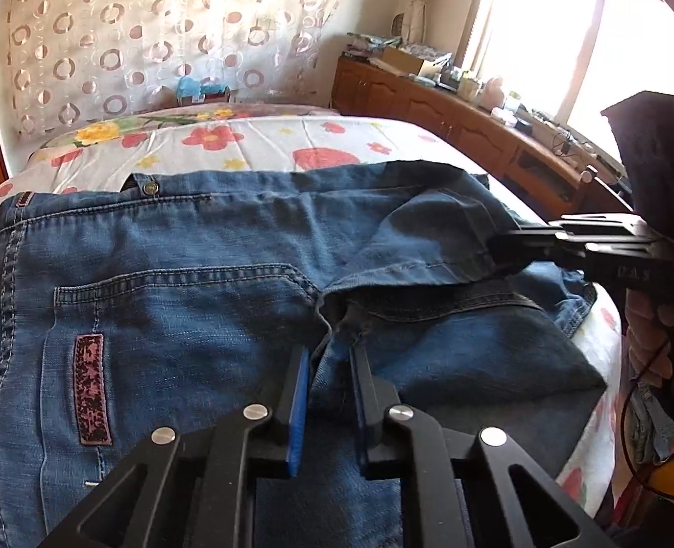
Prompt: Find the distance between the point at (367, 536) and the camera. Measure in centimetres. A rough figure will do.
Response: 7 cm

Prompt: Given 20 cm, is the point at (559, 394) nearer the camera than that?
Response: yep

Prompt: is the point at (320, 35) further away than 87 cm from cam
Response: yep

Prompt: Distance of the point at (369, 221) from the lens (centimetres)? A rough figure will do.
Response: 19 cm

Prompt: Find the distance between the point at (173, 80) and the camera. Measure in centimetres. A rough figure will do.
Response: 138 cm

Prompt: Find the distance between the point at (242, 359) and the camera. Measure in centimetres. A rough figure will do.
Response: 11 cm

